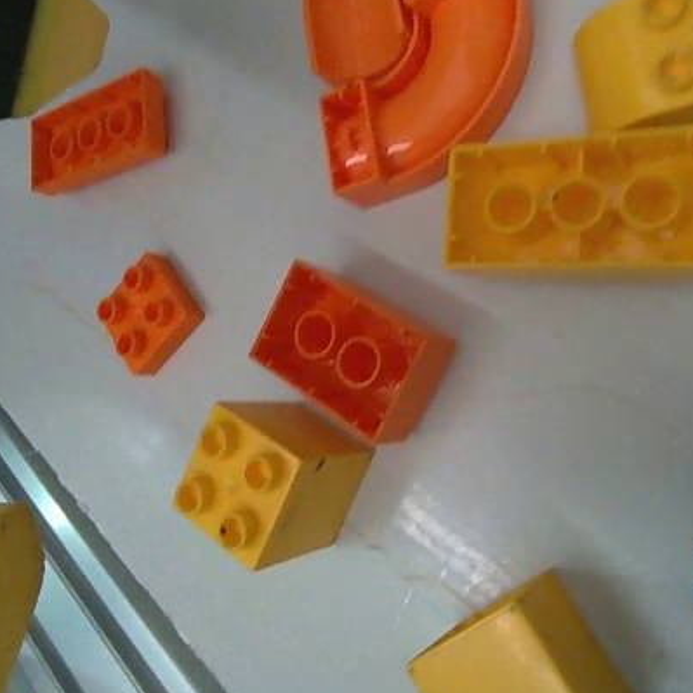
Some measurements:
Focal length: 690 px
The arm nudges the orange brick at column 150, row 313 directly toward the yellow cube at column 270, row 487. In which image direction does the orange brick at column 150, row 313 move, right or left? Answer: right
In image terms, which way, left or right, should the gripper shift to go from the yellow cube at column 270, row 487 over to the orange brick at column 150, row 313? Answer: left
